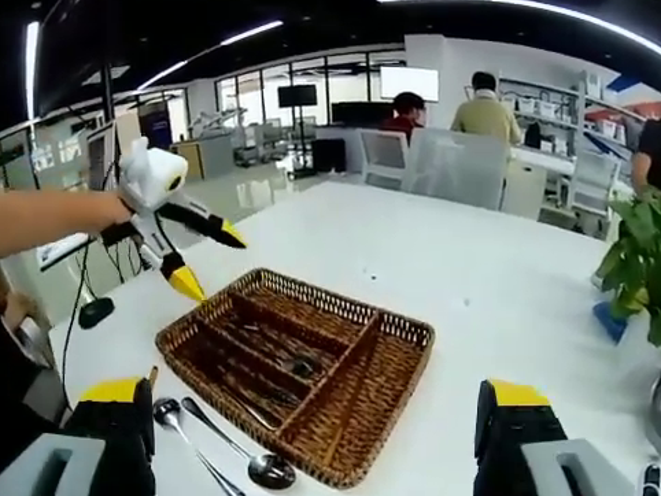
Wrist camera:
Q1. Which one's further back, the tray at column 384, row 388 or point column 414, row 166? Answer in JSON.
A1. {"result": "point column 414, row 166"}

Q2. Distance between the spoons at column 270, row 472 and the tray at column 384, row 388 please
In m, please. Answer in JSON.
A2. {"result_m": 0.189}

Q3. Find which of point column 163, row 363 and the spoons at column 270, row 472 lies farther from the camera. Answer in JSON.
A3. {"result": "point column 163, row 363"}

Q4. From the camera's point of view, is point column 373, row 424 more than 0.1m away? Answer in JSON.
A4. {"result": true}

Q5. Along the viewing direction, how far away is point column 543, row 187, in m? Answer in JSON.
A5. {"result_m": 2.174}

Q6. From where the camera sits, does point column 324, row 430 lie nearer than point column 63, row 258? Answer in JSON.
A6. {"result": true}

